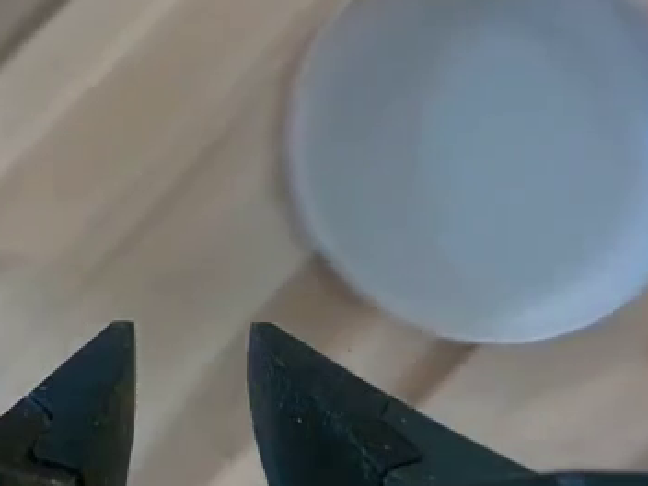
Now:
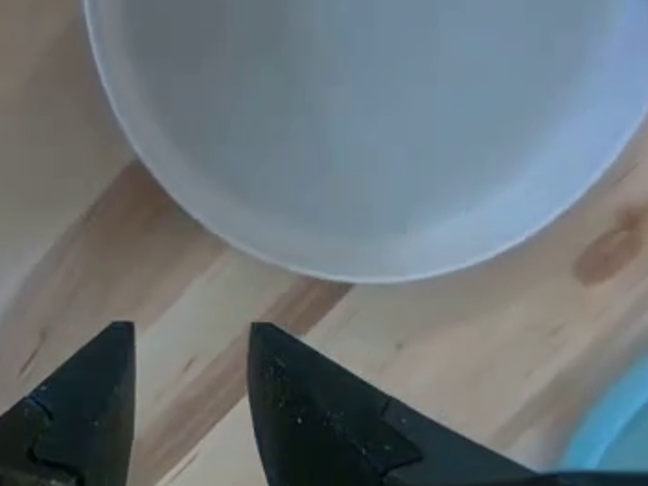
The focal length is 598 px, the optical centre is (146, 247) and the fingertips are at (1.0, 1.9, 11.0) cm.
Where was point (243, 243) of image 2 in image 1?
[391, 306]
